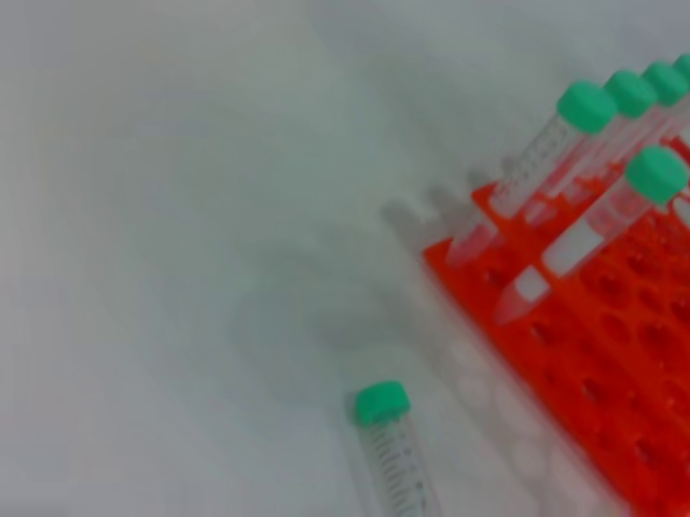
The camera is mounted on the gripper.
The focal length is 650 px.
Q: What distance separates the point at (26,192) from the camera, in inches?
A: Looks like 9.7 in.
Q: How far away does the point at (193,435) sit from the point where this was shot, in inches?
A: I'd say 8.6 in.
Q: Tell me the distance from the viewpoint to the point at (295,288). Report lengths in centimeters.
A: The camera is 27.3 cm from the point at (295,288).
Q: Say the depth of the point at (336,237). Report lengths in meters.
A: It's about 0.300 m away.
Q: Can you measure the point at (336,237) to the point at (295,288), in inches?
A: Just about 1.5 in.
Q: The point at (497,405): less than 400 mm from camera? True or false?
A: True.
